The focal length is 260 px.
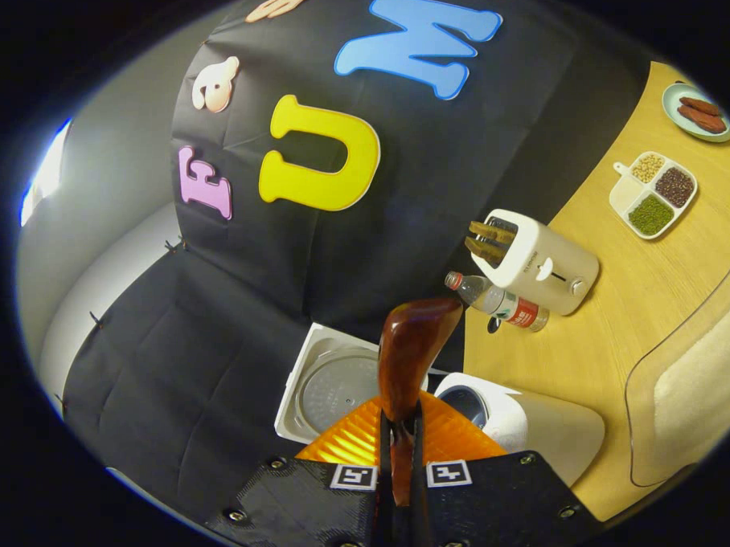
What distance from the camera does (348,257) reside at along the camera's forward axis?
2.395ft

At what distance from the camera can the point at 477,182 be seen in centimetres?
48.4

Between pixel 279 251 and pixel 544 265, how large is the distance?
0.724 meters

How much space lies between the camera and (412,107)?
1.371ft

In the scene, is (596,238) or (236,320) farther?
(236,320)

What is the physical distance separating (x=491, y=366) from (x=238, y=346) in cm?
93.7

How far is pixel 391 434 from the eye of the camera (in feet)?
0.311

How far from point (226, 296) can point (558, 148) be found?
1259 millimetres

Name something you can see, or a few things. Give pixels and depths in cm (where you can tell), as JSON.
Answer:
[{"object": "table", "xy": [605, 344], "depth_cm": 23.4}, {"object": "clear rice tray", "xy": [713, 367]}, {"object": "toaster", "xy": [538, 261], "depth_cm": 30.0}, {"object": "wooden spoon", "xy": [408, 356], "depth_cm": 8.4}, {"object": "water bottle", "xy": [498, 301]}, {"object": "plate", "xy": [673, 104]}]

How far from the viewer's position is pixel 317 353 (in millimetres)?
374

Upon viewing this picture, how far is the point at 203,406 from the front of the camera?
0.785 m

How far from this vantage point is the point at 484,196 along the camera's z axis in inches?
19.62

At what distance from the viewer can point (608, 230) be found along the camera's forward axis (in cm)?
29.6

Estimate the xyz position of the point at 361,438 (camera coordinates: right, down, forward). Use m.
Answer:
(-0.004, 0.077, 0.086)

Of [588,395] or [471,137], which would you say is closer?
[588,395]

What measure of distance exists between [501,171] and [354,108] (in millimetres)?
352

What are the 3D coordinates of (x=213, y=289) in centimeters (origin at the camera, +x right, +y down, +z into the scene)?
(-68.5, 7.3, 101.7)

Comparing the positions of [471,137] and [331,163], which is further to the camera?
[331,163]
